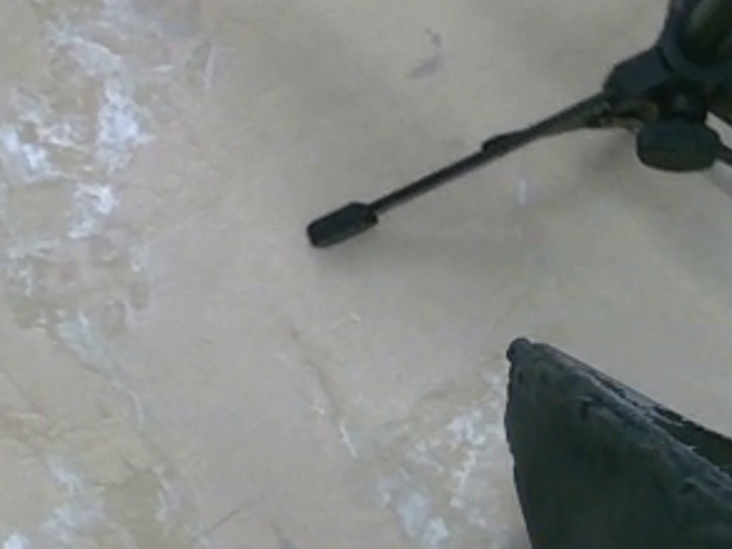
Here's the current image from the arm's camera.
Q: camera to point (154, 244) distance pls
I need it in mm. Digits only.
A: 364
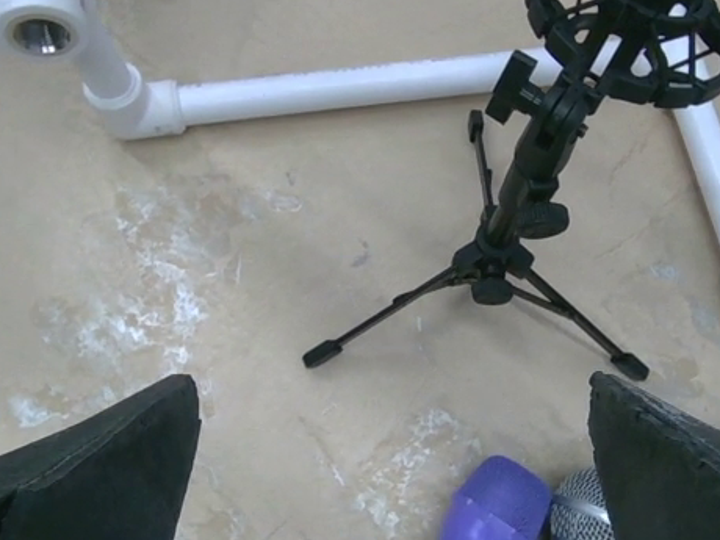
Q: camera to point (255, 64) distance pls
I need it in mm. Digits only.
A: 468
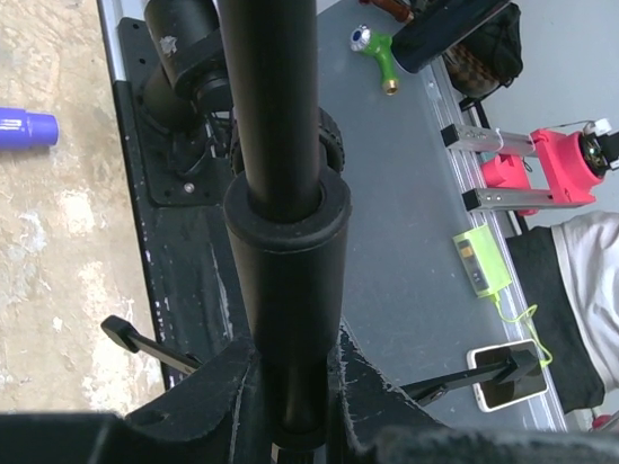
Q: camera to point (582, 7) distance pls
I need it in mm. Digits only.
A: 2175
